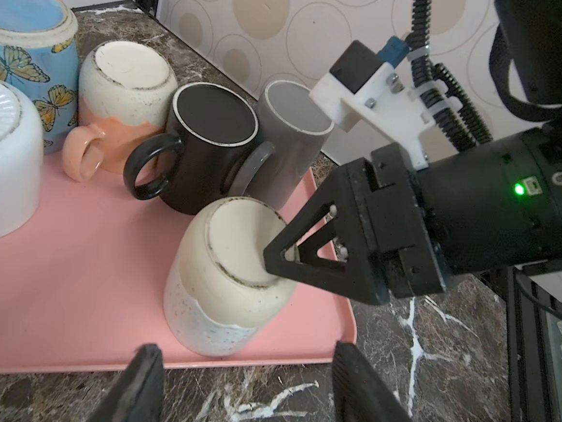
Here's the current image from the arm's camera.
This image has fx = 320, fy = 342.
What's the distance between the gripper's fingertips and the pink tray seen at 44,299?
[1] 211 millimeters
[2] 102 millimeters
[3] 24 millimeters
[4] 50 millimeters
1
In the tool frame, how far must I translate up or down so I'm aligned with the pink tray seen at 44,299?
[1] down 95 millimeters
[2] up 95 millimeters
1
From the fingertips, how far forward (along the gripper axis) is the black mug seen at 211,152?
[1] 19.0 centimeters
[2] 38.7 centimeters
1
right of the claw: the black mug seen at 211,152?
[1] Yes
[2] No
2
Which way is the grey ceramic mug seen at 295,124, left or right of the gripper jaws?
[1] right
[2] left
1
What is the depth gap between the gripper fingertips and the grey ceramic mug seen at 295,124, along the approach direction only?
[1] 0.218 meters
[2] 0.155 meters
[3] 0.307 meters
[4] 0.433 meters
1
